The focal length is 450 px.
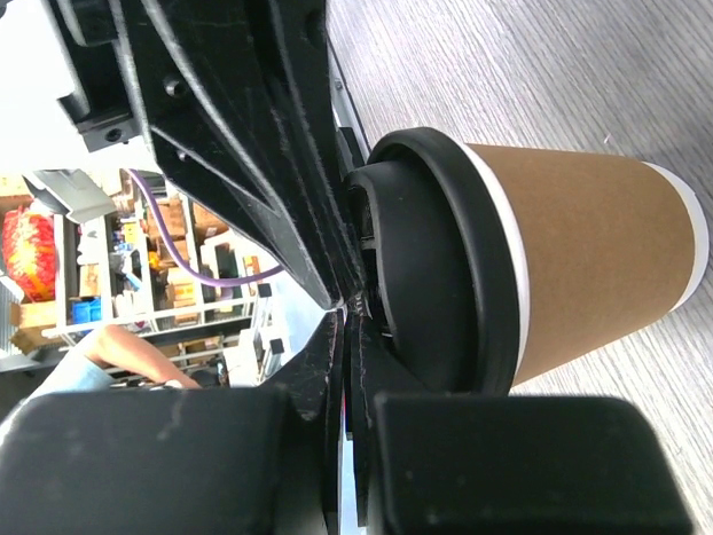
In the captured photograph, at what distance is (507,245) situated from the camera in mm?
102

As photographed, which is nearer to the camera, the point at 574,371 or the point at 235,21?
the point at 235,21

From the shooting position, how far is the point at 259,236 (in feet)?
0.52

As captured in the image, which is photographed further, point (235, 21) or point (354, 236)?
point (354, 236)

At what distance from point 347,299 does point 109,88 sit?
0.335 ft

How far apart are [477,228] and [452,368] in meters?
0.03

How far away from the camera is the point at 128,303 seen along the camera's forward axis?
11.419ft

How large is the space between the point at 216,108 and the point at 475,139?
175mm

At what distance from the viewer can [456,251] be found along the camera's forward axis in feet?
0.35

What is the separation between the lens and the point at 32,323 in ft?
10.89

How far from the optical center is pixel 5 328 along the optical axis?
3367 mm

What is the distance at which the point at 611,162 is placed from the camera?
141 mm

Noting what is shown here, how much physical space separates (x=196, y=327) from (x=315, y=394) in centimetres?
376.4

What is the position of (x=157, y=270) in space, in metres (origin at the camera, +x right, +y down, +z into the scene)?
(-1.608, 0.028, 3.628)

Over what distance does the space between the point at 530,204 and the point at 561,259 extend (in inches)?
0.61

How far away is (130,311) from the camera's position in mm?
3449

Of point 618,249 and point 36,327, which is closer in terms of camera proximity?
point 618,249

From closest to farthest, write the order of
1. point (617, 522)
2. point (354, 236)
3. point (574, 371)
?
point (617, 522) < point (354, 236) < point (574, 371)

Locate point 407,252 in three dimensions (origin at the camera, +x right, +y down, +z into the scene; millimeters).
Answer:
(12, -4, 106)

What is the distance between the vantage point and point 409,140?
0.395 feet

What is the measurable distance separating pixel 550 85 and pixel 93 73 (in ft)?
0.58

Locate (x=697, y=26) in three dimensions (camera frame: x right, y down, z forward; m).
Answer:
(0.107, -0.075, 0.139)

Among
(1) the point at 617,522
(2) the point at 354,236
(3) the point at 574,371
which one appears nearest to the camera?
(1) the point at 617,522
